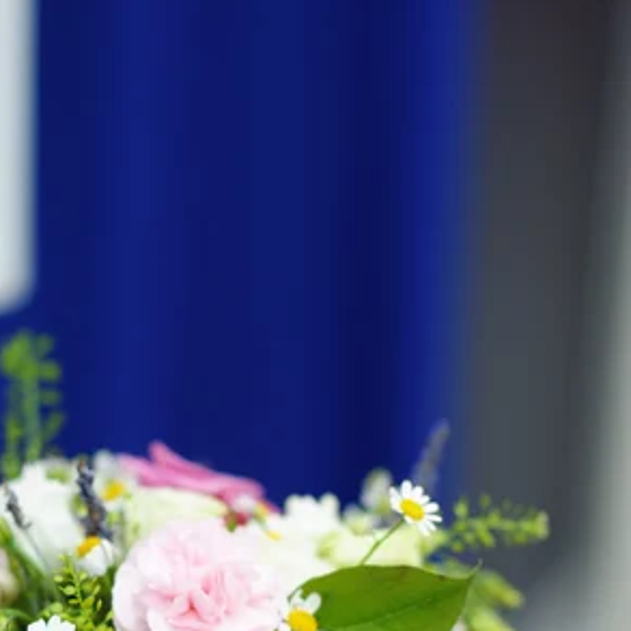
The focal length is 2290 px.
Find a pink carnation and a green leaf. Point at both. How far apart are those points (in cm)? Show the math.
Pink carnation: at (197, 595), depth ≈ 71.8 cm
Green leaf: at (390, 610), depth ≈ 75.3 cm
Gap across the image ≈ 6.4 cm
Depth gap = 75.3 - 71.8 = 3.5 cm
Total distance = √(gap across the image² + depth gap²) = √(6.4² + 3.5²) = 7.3 cm
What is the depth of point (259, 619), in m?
0.72
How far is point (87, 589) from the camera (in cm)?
74.0
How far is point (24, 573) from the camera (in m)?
0.78
